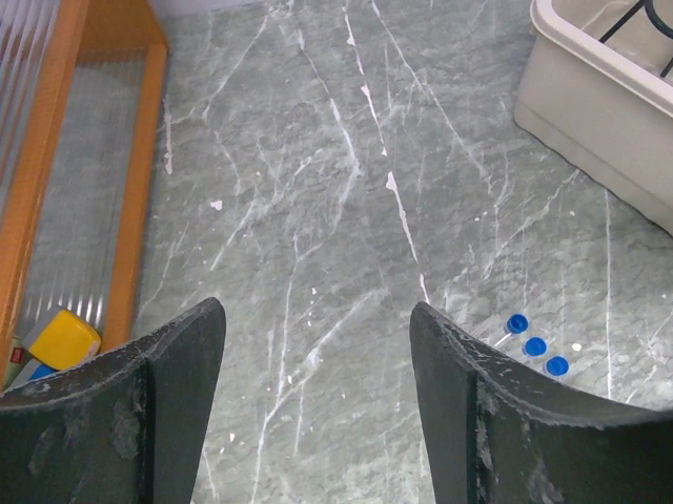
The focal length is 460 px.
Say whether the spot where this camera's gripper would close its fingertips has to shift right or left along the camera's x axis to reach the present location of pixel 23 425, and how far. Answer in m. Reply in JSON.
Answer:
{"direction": "left", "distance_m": 0.031}

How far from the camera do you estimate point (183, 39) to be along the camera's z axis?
0.542 meters

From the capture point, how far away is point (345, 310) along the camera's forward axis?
41.7 centimetres

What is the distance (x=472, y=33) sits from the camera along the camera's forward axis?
1.730ft

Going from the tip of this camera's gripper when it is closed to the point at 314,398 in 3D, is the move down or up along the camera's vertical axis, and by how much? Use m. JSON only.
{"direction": "down", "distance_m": 0.108}

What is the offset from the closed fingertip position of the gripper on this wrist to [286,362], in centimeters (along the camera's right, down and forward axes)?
(-3.8, 8.0, 25.3)

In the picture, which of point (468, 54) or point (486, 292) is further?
point (468, 54)

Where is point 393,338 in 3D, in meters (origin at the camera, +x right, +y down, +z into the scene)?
(0.051, 0.078, 0.406)

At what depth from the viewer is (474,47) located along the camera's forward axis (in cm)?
52.0

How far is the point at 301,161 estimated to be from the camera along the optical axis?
18.72 inches

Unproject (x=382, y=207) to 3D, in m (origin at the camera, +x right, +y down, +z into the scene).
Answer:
(0.045, -0.044, 0.452)

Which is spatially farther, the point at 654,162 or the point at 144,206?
the point at 144,206

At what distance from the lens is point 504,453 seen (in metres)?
0.066

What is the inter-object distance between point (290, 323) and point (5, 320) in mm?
217

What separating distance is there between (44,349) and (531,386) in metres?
0.411

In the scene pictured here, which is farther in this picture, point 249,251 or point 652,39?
point 652,39

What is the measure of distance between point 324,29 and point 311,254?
0.936ft

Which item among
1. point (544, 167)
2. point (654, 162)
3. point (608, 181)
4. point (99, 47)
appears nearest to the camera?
point (654, 162)

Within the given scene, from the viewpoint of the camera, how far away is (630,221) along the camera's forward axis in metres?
0.437

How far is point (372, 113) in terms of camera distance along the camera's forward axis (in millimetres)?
493

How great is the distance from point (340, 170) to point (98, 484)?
1.375 ft

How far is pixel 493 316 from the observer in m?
0.409

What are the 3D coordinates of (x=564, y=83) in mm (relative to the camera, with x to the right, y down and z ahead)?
(191, -142, 379)

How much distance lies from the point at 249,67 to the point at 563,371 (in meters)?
0.451

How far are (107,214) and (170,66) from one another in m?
0.195

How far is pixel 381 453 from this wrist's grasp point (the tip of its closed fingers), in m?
0.272

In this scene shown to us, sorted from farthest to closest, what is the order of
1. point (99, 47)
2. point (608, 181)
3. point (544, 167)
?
point (99, 47), point (544, 167), point (608, 181)
